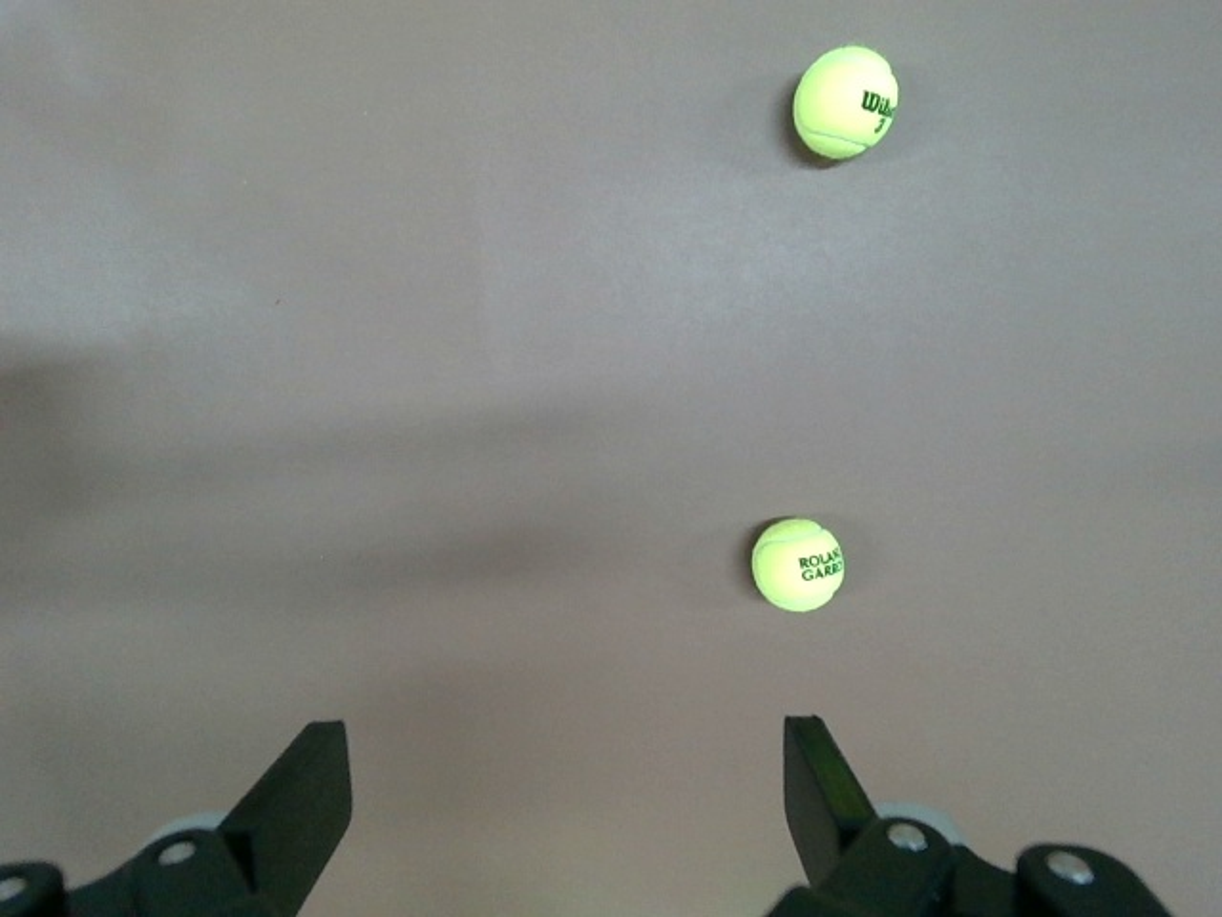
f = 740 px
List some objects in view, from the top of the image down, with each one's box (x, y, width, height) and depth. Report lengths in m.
1. yellow tennis ball: [792, 46, 107, 114]; 0.466 m
2. yellow tennis ball: [752, 518, 92, 93]; 0.523 m

